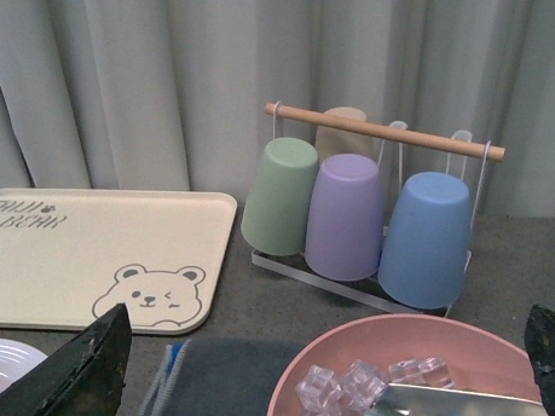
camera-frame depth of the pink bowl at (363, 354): 357 millimetres.
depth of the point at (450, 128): 634 millimetres.
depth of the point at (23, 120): 627 millimetres.
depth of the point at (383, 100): 601 millimetres.
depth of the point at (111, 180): 707 millimetres.
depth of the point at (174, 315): 502 millimetres.
